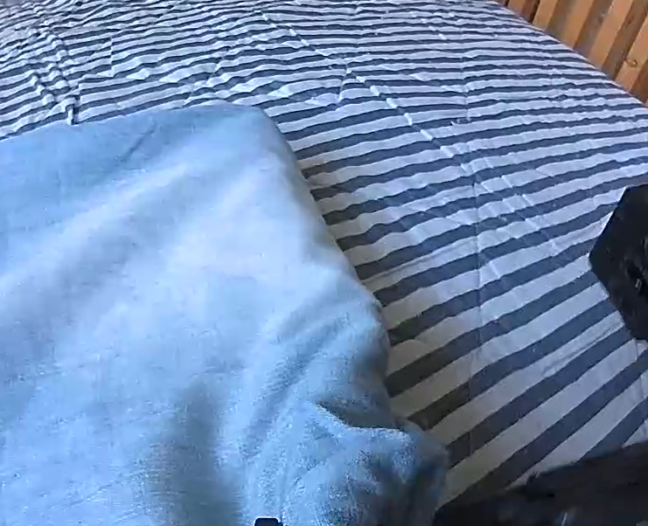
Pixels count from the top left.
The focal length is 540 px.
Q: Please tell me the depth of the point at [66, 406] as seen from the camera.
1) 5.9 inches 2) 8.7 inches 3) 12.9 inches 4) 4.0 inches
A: 1
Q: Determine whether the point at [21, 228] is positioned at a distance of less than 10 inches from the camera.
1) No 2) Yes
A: 2
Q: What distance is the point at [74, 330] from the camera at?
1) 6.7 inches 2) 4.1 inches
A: 1
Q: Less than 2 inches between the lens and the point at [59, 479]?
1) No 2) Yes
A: 1
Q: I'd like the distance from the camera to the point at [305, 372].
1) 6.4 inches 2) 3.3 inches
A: 1
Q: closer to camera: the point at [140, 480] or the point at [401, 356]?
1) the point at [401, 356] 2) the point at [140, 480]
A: 2
